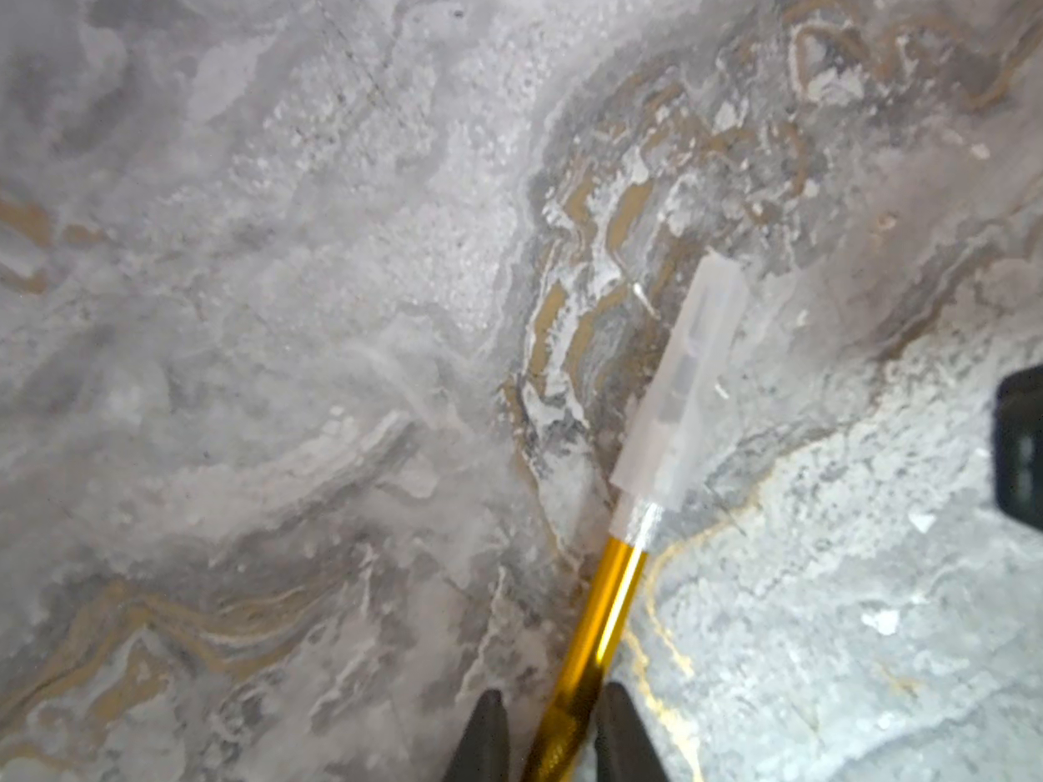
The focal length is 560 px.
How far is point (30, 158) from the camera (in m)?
0.09
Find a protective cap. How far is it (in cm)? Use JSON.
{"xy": [660, 440], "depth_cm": 10.2}
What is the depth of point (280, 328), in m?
0.10
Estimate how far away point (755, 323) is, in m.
0.10
